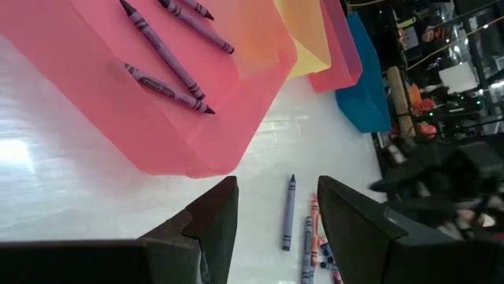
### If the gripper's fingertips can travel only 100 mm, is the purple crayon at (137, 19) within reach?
No.

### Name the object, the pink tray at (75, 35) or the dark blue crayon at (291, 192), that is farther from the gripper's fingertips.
dark blue crayon

